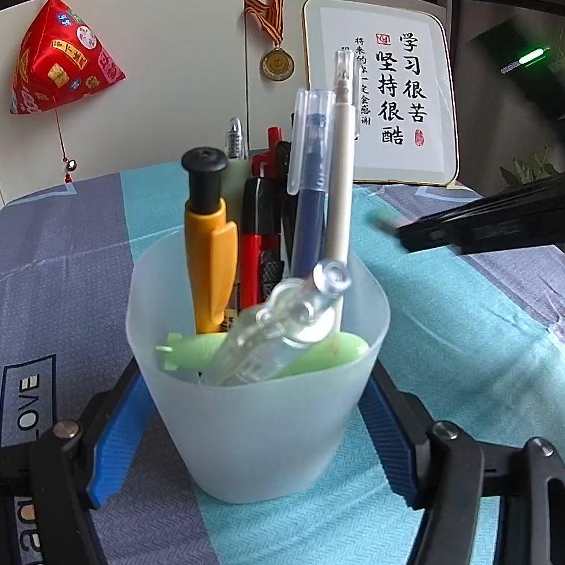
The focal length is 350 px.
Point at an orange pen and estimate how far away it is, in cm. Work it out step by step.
Pixel: (212, 237)
Endpoints: (184, 241), (237, 237)
Apparent size = sqrt((237 - 184)^2 + (241 - 237)^2) = 53 px
True size: about 1.2 cm
Distance from the camera = focal length * true size / apparent size = 350 * 1.2 / 53 = 7.9 cm
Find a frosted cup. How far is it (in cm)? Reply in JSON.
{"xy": [253, 441], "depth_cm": 8.7}
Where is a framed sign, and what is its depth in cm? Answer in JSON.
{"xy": [406, 131], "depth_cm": 37.0}
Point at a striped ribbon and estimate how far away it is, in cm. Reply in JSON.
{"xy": [269, 14], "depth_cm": 52.7}
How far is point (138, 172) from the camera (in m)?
0.422
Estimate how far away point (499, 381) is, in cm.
16.5
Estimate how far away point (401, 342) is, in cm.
19.7
